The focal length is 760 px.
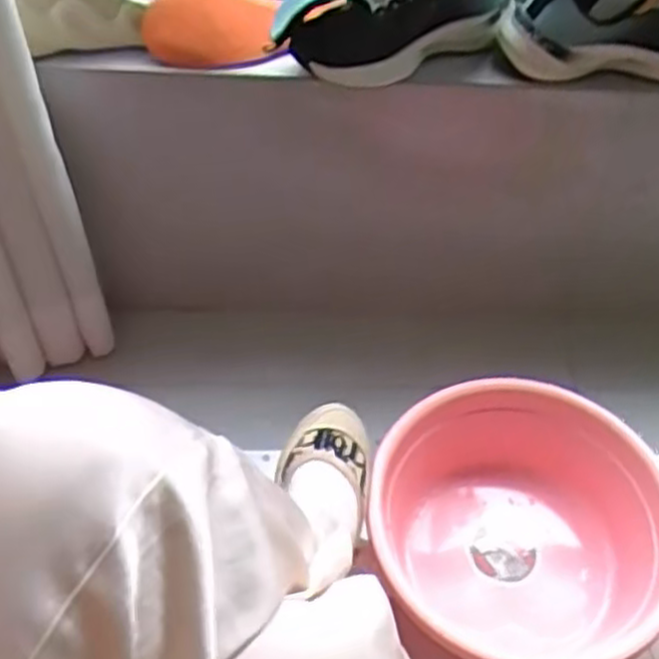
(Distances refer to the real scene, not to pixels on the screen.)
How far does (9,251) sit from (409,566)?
1.879 ft

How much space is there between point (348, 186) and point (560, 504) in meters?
0.462

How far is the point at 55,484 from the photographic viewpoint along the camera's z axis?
247mm

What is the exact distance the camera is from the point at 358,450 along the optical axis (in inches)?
28.76

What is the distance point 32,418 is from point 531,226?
914mm

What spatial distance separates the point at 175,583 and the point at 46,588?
4.5 cm

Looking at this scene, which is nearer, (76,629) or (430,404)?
(76,629)

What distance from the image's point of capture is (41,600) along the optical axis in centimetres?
23.8

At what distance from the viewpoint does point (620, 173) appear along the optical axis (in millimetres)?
1129

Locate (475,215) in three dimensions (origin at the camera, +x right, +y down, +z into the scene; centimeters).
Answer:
(19.5, -15.2, 100.9)

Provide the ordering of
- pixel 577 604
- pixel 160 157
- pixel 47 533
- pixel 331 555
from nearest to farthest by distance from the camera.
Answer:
pixel 47 533 → pixel 331 555 → pixel 577 604 → pixel 160 157

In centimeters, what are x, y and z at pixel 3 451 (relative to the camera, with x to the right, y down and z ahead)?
(-10.3, 3.9, 24.8)

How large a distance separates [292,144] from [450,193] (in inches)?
8.34

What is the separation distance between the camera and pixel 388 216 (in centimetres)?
99.9

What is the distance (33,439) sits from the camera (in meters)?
0.254

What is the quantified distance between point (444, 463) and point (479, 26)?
1.592 ft

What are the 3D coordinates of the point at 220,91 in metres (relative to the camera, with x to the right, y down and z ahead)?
(-0.117, -0.257, 0.819)

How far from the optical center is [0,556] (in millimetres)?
237

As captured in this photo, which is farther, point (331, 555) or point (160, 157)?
point (160, 157)

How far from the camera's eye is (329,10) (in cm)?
75.5

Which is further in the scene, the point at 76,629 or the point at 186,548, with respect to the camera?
the point at 186,548

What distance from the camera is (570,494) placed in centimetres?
85.3

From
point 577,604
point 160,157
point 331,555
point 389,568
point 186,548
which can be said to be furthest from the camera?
point 160,157
